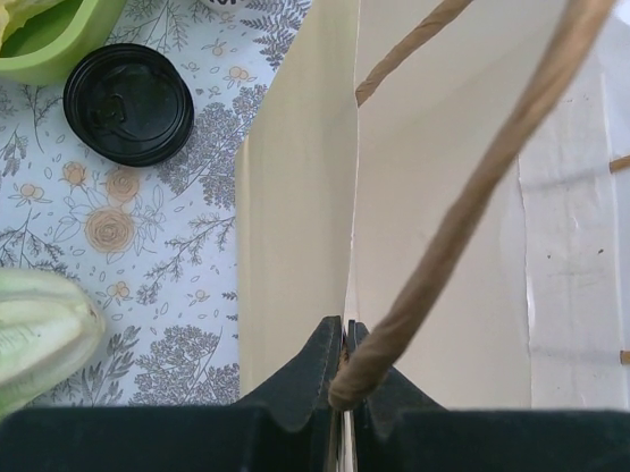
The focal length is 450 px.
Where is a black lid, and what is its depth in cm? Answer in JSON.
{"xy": [126, 99], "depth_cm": 35.7}
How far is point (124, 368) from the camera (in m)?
0.376
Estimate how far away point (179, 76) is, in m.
0.355
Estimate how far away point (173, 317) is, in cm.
38.5
